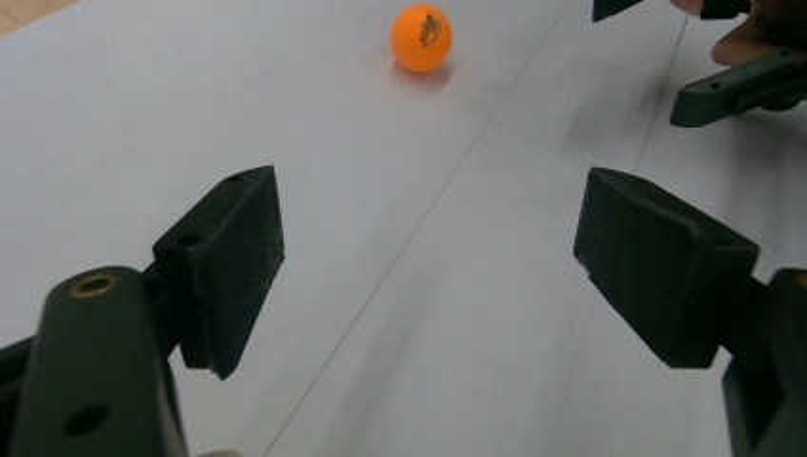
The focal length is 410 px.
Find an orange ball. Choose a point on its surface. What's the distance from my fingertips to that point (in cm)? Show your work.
Where the fingertips would meet: pixel (421, 210), depth ≈ 10.8 cm
Orange ball: pixel (421, 37), depth ≈ 25.1 cm
Ahead = object depth - fingertip depth = 25.1 - 10.8 = 14.3 cm
Right of the fingertips ≈ 0.6 cm
Down from the fingertips ≈ -11.2 cm
Straight-line distance = √(ahead² + right² + down²) = √(14.3² + 0.6² + (-11.2)²) = 18.2 cm
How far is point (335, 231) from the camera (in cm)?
20.6
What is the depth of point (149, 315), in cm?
6.4
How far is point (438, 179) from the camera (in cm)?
23.1
